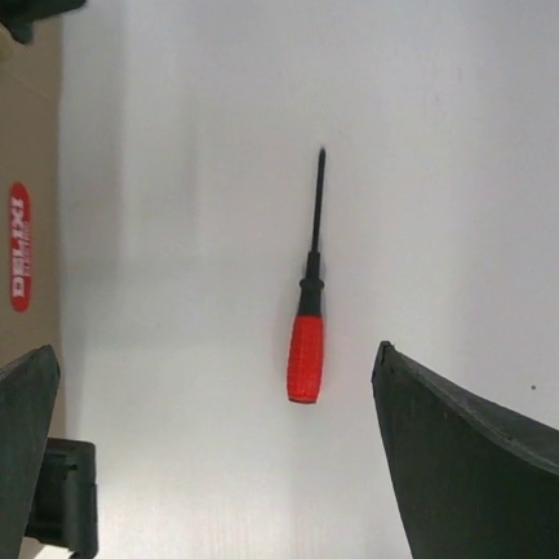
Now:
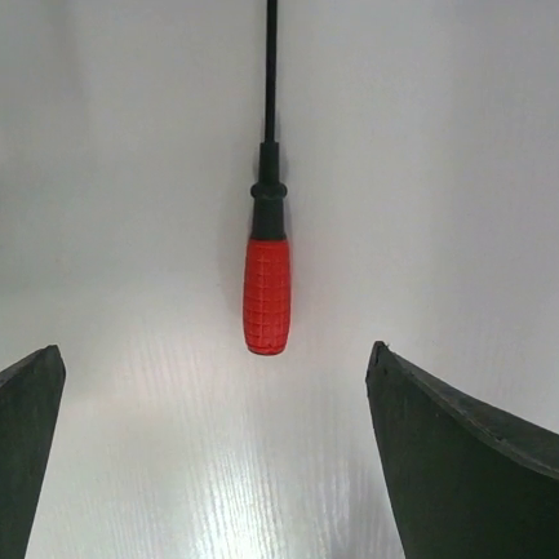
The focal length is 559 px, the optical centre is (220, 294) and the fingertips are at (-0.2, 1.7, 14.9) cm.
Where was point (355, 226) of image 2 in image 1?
[373, 316]
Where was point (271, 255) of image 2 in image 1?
[311, 326]
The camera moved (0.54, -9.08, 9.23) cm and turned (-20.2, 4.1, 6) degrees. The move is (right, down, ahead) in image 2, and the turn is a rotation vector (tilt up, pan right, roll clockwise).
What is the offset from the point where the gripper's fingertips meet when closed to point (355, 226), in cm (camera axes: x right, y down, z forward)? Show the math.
In image 1: (373, 316)
Lens distortion: small
With the camera's turn undone = (373, 316) rotated by (20.2, -4.1, -6) degrees = (328, 100)
Parallax in y = 100 - 226 = -126 px
Pixels from centre = 100 - 294 = -194 px
Depth = (focal length * move down - pixels from centre * move ahead) / parallax = (559 * (-9.08) - (-194) * 9.23) / (-126) = (-5075.72 - (-1790.62)) / (-126) = -3285.1 / (-126) = 26.1 cm
Right of the camera = (x - centre x) * depth / focal length = (355 - 220) * 26.1 / 559 = 6.3 cm
Down from the camera = (y - centre y) * depth / focal length = (226 - 294) * 26.1 / 559 = -3.2 cm
From the fingertips = (right, down, depth) - fingertips = (6.3, -3.2, 26.1) - (-0.2, 1.7, 14.9) = (6.5, -4.9, 11.2) cm
Between the fingers? no
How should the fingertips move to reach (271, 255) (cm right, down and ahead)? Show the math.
In image 1: (311, 326)
Lens distortion: small
With the camera's turn undone = (311, 326) rotated by (20.2, -4.1, -6) degrees = (266, 117)
Parallax in y = 117 - 255 = -138 px
Pixels from centre = 117 - 294 = -177 px
Depth = (focal length * move down - pixels from centre * move ahead) / parallax = (559 * (-9.08) - (-177) * 9.23) / (-138) = (-5075.72 - (-1633.71)) / (-138) = -3442.01 / (-138) = 24.9 cm
Right of the camera = (x - centre x) * depth / focal length = (271 - 220) * 24.9 / 559 = 2.3 cm
Down from the camera = (y - centre y) * depth / focal length = (255 - 294) * 24.9 / 559 = -1.7 cm
From the fingertips = (right, down, depth) - fingertips = (2.3, -1.7, 24.9) - (-0.2, 1.7, 14.9) = (2.5, -3.4, 10.0) cm
Between the fingers? no
